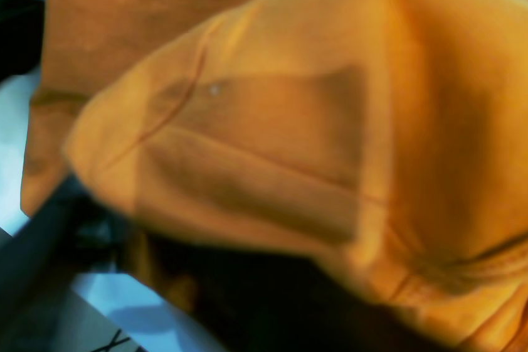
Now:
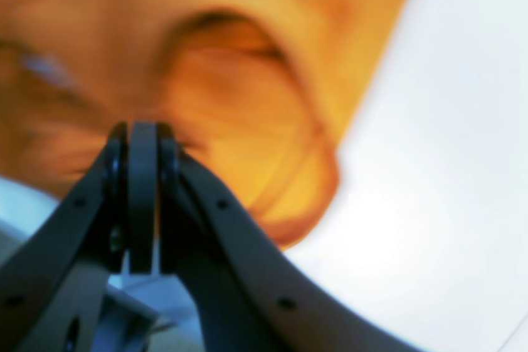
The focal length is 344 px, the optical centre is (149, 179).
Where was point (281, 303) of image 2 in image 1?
on the gripper
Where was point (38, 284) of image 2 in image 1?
on the gripper
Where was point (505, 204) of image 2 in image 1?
out of view
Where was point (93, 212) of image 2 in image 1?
on the gripper
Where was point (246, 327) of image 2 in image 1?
on the gripper
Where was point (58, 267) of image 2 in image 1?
on the gripper
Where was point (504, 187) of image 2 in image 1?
out of view
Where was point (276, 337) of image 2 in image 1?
on the gripper
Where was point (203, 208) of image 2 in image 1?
on the gripper
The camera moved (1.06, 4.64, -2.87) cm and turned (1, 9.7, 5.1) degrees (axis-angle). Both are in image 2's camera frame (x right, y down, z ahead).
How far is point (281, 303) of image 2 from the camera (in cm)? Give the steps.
Match in image 1: it moves with the camera, so can't triangulate
Depth by eye ≈ 5.8 cm
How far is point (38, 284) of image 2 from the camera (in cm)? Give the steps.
Match in image 1: it moves with the camera, so can't triangulate
Depth by eye ≈ 6.1 cm
